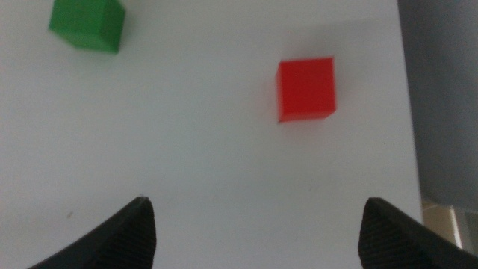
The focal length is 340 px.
What's the left-right and up-down distance between where the gripper is pointing and the cube @ (87, 21)? Answer: left by 6.0 in and up by 2.5 in
From where this photo was taken, how far away is the cube @ (87, 21)? Answer: 12.8 in
